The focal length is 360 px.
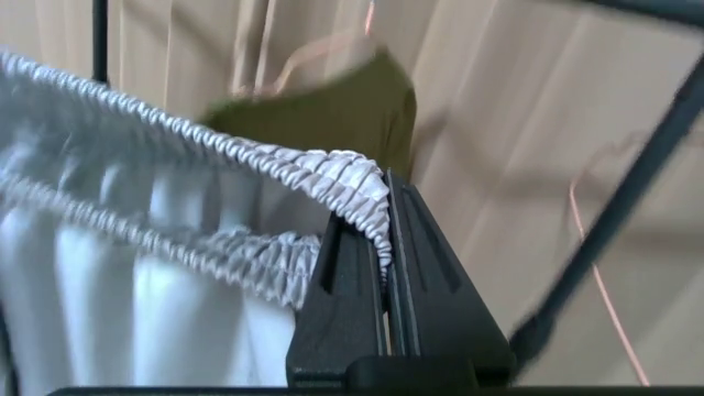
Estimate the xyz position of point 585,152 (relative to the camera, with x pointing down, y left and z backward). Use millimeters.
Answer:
(-62, -303, -459)

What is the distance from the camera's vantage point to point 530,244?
1.746 ft

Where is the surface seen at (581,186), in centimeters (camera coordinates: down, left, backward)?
(-1.8, -30.8, -47.6)

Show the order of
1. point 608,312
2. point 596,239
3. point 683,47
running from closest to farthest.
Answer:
point 596,239, point 683,47, point 608,312

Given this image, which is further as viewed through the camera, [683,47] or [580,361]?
[580,361]

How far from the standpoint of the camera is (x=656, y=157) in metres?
0.25

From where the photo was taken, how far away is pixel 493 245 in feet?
1.82

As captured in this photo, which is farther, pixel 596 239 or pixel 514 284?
pixel 514 284

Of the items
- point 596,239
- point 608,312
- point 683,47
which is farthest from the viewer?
point 608,312

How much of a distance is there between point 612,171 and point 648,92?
0.324 feet

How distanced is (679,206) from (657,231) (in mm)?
40

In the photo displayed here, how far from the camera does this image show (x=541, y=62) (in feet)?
1.44

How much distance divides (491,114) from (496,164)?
0.233 feet

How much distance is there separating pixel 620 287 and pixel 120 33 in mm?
936

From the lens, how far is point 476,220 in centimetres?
54.9

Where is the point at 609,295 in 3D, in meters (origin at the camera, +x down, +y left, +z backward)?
(0.141, -0.383, -0.524)

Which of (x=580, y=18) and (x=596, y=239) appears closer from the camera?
(x=596, y=239)

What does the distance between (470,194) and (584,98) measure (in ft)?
0.62

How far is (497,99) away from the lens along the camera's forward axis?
473mm

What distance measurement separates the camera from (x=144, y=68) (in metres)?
0.68

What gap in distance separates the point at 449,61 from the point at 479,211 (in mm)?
224

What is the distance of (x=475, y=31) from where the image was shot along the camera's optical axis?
453 mm

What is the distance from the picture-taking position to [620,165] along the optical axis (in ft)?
1.48
